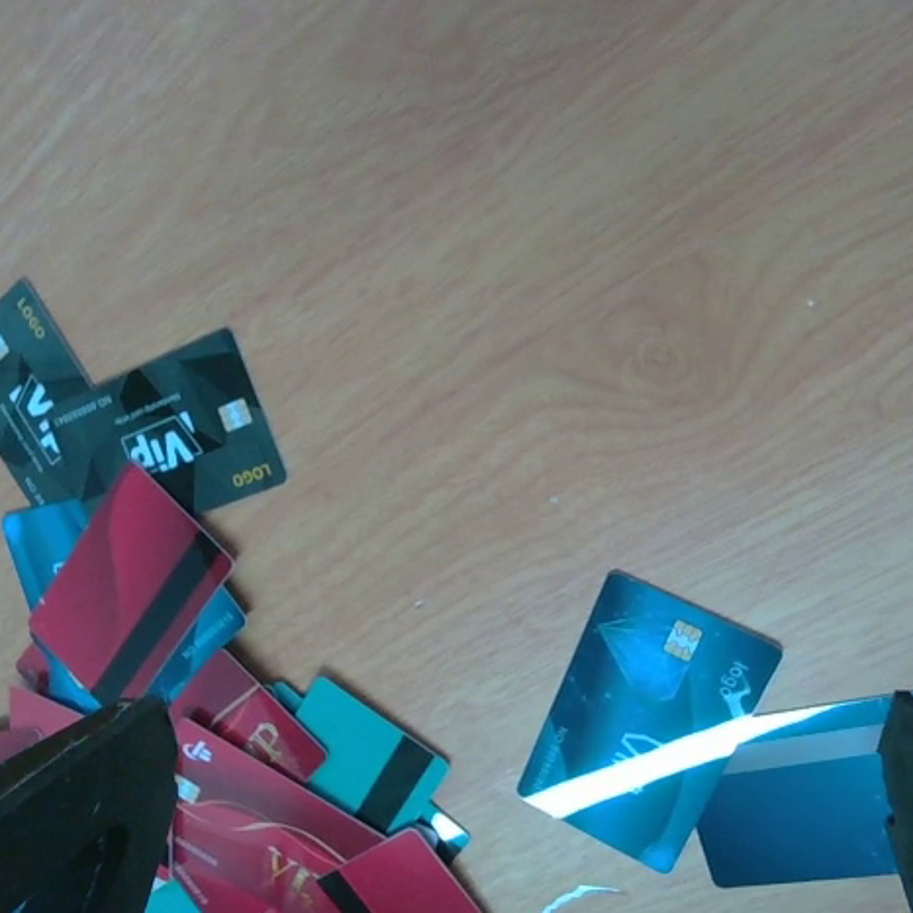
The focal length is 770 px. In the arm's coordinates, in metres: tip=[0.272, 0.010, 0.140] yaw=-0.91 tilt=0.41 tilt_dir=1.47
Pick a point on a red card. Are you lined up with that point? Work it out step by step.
Red card: at (142, 573)
Going straight down, the gripper lands at: (668, 510)
Offset right in the image ≈ -0.181 m
Offset up in the image ≈ -0.034 m
Image right, in the arm's axes = (cos(yaw), sin(yaw)) = (cos(-0.91), sin(-0.91)) = (0.614, -0.790)
Image up, in the arm's axes = (-sin(yaw), cos(yaw)) = (0.790, 0.614)
Move = offset right × image right + offset up × image up = -0.181 × (0.614, -0.790) + (-0.034) × (0.790, 0.614) = (-0.138, 0.122) m
New position = tip + move = (0.272, 0.010) + (-0.138, 0.122) = (0.134, 0.132) m
Distance to move = √((-0.138)² + 0.122²) = 0.184 m
Lined up (within 0.02 m)? 0.184 ≥ 0.02, so no
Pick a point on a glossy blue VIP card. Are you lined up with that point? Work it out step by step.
Glossy blue VIP card: at (665, 674)
Going straight down, the gripper lands at: (668, 510)
Offset right in the image ≈ 0.001 m
Offset up in the image ≈ -0.050 m
Image right, in the arm's axes = (cos(yaw), sin(yaw)) = (cos(-0.91), sin(-0.91)) = (0.614, -0.790)
Image up, in the arm's axes = (-sin(yaw), cos(yaw)) = (0.790, 0.614)
Move = offset right × image right + offset up × image up = 0.001 × (0.614, -0.790) + (-0.050) × (0.790, 0.614) = (-0.039, -0.031) m
New position = tip + move = (0.272, 0.010) + (-0.039, -0.031) = (0.233, -0.021) m
Distance to move = √((-0.039)² + (-0.031)²) = 0.050 m
Lined up (within 0.02 m)? 0.050 ≥ 0.02, so no
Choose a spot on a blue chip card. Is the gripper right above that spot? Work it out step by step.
Blue chip card: at (42, 533)
Going straight down, the gripper lands at: (668, 510)
Offset right in the image ≈ -0.229 m
Offset up in the image ≈ -0.024 m
Image right, in the arm's axes = (cos(yaw), sin(yaw)) = (cos(-0.91), sin(-0.91)) = (0.614, -0.790)
Image up, in the arm's axes = (-sin(yaw), cos(yaw)) = (0.790, 0.614)
Move = offset right × image right + offset up × image up = -0.229 × (0.614, -0.790) + (-0.024) × (0.790, 0.614) = (-0.160, 0.166) m
New position = tip + move = (0.272, 0.010) + (-0.160, 0.166) = (0.112, 0.176) m
Distance to move = √((-0.160)² + 0.166²) = 0.231 m
Lined up (within 0.02 m)? 0.231 ≥ 0.02, so no
